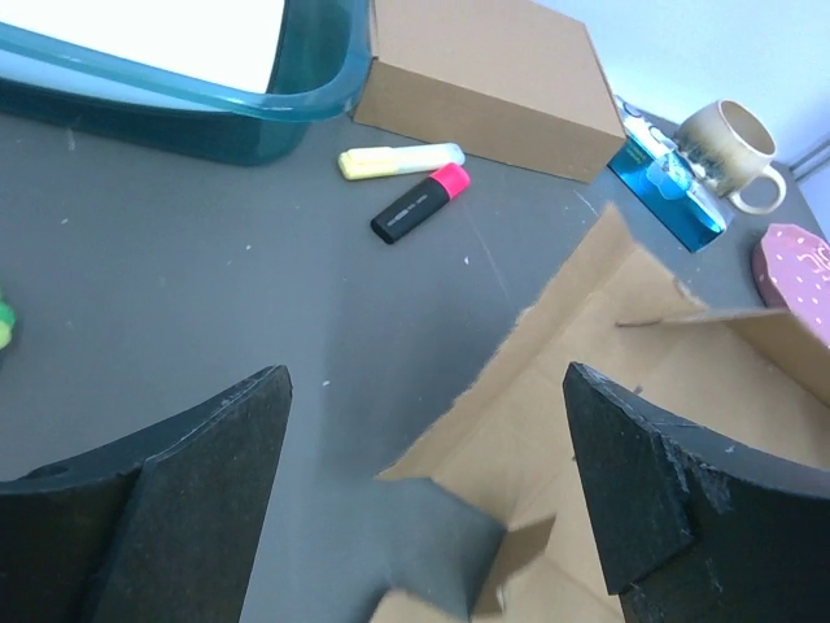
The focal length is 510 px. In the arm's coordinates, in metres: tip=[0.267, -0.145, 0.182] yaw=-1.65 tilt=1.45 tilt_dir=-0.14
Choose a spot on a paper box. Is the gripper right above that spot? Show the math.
Paper box: pixel (499, 78)
Spot straight below the gripper: (304, 495)
Error right in the image ≈ 0.112 m
Error up in the image ≈ 0.347 m
Image right, in the arm's axes = (cos(yaw), sin(yaw)) = (cos(-1.65), sin(-1.65)) = (-0.079, -0.997)
Image up, in the arm's axes = (-sin(yaw), cos(yaw)) = (0.997, -0.079)
Move = error right × image right + error up × image up = 0.112 × (-0.079, -0.997) + 0.347 × (0.997, -0.079) = (0.337, -0.139) m
Goal = tip + move = (0.267, -0.145) + (0.337, -0.139) = (0.604, -0.284) m
Length of the move = √(0.337² + (-0.139)²) = 0.365 m
Lined up (within 0.02 m)? 0.365 ≥ 0.02, so no
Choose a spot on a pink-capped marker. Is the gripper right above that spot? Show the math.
Pink-capped marker: pixel (448, 182)
Spot straight below the gripper: (304, 495)
Error right in the image ≈ 0.082 m
Error up in the image ≈ 0.252 m
Image right, in the arm's axes = (cos(yaw), sin(yaw)) = (cos(-1.65), sin(-1.65)) = (-0.079, -0.997)
Image up, in the arm's axes = (-sin(yaw), cos(yaw)) = (0.997, -0.079)
Move = error right × image right + error up × image up = 0.082 × (-0.079, -0.997) + 0.252 × (0.997, -0.079) = (0.245, -0.102) m
Goal = tip + move = (0.267, -0.145) + (0.245, -0.102) = (0.512, -0.247) m
Length of the move = √(0.245² + (-0.102)²) = 0.265 m
Lined up (within 0.02 m)? 0.265 ≥ 0.02, so no
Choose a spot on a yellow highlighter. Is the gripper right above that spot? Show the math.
Yellow highlighter: pixel (365, 162)
Spot straight below the gripper: (304, 495)
Error right in the image ≈ 0.011 m
Error up in the image ≈ 0.246 m
Image right, in the arm's axes = (cos(yaw), sin(yaw)) = (cos(-1.65), sin(-1.65)) = (-0.079, -0.997)
Image up, in the arm's axes = (-sin(yaw), cos(yaw)) = (0.997, -0.079)
Move = error right × image right + error up × image up = 0.011 × (-0.079, -0.997) + 0.246 × (0.997, -0.079) = (0.244, -0.030) m
Goal = tip + move = (0.267, -0.145) + (0.244, -0.030) = (0.511, -0.175) m
Length of the move = √(0.244² + (-0.030)²) = 0.246 m
Lined up (within 0.02 m)? 0.246 ≥ 0.02, so no
